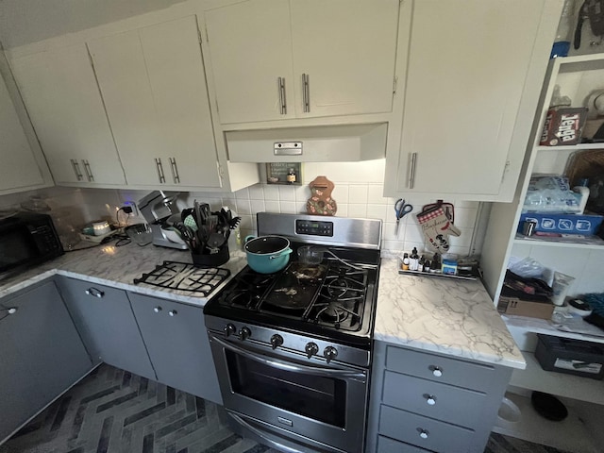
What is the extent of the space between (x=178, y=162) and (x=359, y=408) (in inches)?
57.2

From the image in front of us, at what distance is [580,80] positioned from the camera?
98 centimetres

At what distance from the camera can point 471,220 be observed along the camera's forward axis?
127 centimetres

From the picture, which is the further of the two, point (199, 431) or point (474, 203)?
point (199, 431)

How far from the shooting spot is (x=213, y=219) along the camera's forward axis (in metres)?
1.48

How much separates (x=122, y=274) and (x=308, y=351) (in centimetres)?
120

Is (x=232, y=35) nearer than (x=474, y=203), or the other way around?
(x=232, y=35)

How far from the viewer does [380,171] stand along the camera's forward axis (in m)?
1.32

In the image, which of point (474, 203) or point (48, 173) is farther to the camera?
point (48, 173)

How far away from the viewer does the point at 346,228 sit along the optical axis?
4.62 feet

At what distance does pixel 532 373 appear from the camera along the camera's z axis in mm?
1336

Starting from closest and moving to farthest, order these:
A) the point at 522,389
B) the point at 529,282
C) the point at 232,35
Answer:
the point at 232,35 < the point at 529,282 < the point at 522,389

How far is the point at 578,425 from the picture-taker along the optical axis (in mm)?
1361

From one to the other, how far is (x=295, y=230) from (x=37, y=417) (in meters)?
2.10

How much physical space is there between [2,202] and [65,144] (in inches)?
25.6

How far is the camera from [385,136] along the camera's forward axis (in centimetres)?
99

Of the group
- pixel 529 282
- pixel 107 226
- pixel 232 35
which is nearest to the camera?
pixel 232 35

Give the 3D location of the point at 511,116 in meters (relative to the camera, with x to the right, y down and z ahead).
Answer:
(0.73, -0.39, 0.85)

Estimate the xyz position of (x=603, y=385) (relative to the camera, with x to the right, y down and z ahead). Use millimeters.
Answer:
(1537, 811, 1237)

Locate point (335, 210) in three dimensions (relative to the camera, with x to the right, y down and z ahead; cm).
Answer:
(20, -9, 145)

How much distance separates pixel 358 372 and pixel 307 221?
82 centimetres

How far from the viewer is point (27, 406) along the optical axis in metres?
1.50

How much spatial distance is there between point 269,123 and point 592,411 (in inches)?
92.7
